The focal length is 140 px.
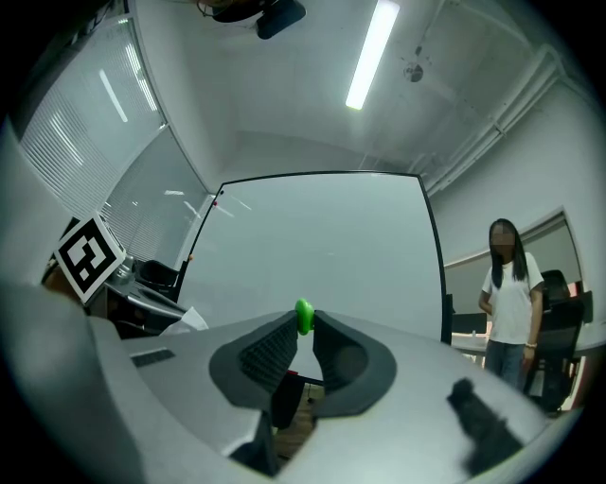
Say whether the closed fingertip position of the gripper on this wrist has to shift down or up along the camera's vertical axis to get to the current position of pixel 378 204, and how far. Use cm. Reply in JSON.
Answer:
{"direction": "up", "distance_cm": 21.0}

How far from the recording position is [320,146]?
233.3cm

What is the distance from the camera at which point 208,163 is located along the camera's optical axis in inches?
75.15

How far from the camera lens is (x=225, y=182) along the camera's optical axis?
35.29 inches

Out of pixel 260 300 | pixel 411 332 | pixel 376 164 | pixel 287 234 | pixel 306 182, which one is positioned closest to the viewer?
pixel 411 332

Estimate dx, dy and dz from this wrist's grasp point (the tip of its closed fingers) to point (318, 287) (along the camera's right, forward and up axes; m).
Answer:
(0.054, 0.372, -0.108)

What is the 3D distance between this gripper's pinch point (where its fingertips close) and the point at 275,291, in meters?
0.437

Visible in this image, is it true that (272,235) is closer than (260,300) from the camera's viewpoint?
No

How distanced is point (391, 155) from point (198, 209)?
3.479 metres

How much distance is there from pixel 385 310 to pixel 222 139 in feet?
10.027

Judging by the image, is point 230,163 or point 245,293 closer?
point 245,293

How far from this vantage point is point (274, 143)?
2.349 m

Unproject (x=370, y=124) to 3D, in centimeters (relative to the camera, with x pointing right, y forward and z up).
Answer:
(104.5, 177.7, 186.6)

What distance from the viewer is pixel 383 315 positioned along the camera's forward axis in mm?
395

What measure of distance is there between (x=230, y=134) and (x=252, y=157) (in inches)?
24.08

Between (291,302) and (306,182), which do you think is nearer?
(291,302)

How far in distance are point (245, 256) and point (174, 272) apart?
1.840 ft

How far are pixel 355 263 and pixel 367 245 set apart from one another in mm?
85

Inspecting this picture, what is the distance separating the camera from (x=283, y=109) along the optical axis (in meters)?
1.777

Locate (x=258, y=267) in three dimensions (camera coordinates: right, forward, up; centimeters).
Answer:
(-19.3, 56.5, -11.0)

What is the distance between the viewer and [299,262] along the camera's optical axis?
535mm

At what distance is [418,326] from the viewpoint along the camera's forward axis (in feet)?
1.150

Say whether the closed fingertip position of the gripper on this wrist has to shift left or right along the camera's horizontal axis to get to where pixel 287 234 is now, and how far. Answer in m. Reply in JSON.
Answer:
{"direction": "left", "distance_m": 0.067}

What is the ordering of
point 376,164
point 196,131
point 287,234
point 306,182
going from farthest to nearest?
point 376,164 > point 196,131 > point 306,182 > point 287,234

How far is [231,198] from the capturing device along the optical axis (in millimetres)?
797

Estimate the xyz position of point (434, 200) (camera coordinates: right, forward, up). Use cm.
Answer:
(249.0, 214.7, 78.2)

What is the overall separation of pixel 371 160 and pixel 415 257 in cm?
263.1
